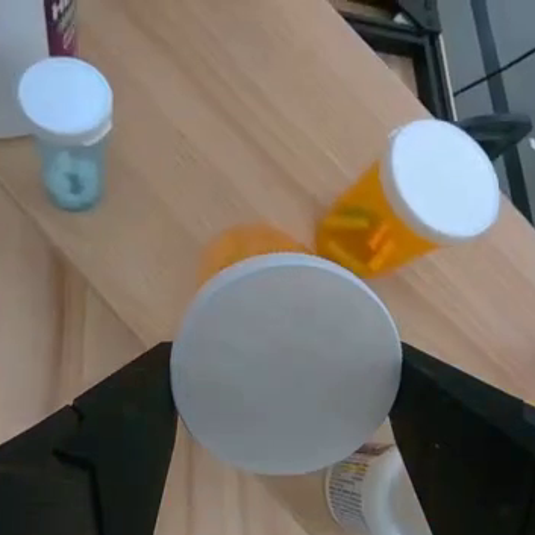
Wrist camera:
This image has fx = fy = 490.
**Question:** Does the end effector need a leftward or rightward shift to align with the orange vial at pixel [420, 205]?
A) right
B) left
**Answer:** A

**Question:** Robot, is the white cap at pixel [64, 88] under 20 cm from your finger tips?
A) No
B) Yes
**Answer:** B

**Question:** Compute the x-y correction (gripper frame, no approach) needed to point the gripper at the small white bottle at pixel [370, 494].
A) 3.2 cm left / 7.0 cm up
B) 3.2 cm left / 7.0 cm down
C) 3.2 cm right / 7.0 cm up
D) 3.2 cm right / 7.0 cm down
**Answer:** D

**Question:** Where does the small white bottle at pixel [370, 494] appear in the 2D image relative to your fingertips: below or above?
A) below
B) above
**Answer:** A

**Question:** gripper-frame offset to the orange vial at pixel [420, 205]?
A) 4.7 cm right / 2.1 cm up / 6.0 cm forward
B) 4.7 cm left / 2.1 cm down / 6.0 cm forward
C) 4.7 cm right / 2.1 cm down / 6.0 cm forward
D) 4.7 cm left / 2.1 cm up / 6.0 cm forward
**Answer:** A

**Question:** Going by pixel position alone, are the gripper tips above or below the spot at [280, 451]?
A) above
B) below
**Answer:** A

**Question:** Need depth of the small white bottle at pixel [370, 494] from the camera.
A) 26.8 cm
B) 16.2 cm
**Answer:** B

